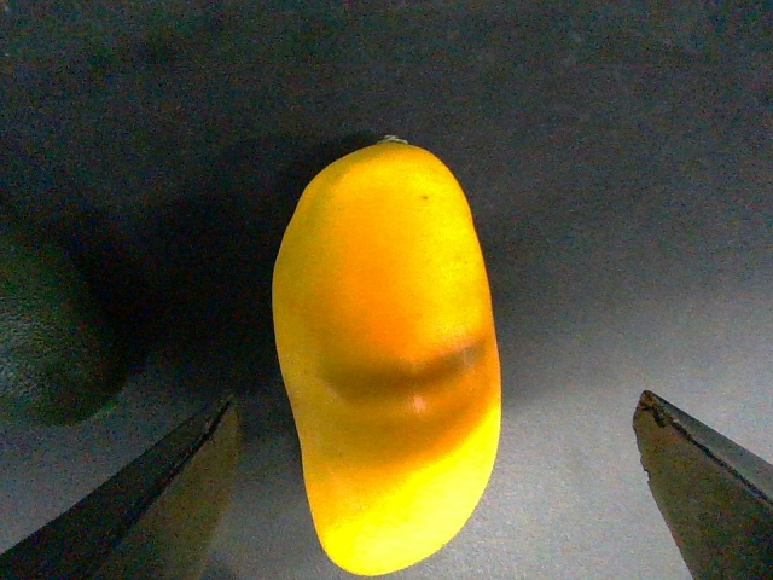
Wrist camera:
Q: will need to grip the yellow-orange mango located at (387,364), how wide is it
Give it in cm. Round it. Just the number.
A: 6
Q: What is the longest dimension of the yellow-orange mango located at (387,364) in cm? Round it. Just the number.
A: 11
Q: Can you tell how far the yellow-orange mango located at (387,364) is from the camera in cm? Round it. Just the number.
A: 11
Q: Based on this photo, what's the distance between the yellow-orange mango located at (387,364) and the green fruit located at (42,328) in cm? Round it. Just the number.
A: 9
